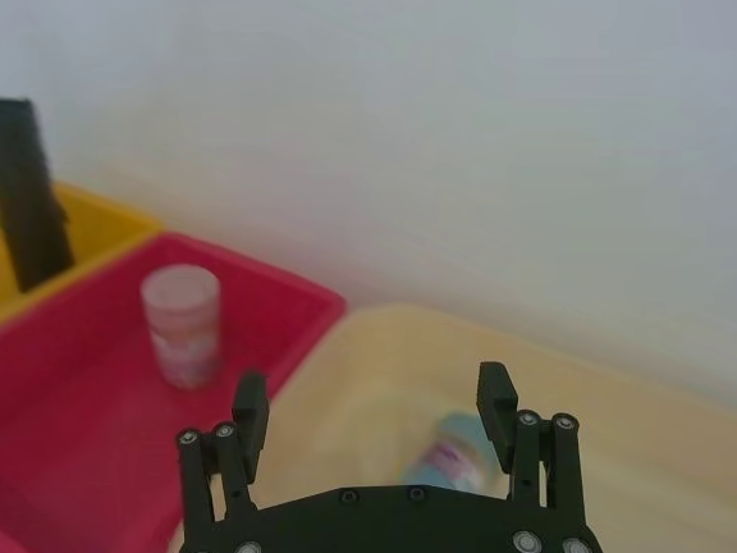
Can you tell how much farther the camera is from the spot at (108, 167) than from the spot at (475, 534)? Estimated 39.3 cm.
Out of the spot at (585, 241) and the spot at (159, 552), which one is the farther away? I think the spot at (585, 241).
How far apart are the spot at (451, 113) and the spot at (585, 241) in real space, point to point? My estimate is 11.7 cm.
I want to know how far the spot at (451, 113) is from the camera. Maybe 31.6 cm.
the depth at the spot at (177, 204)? Somewhere near 47.8 cm.
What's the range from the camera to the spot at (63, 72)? About 46.0 cm from the camera.
